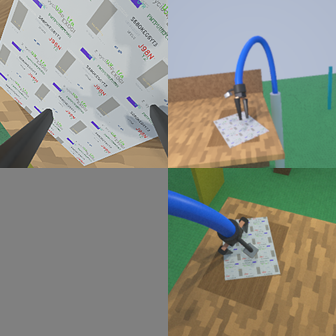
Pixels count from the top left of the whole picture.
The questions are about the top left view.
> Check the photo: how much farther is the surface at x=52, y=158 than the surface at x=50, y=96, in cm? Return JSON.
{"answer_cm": 9.1}
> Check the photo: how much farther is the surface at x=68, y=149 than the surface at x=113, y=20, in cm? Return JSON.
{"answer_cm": 14.4}
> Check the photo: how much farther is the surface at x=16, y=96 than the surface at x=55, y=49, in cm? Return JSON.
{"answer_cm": 9.1}
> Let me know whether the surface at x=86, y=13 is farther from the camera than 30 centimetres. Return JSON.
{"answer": false}
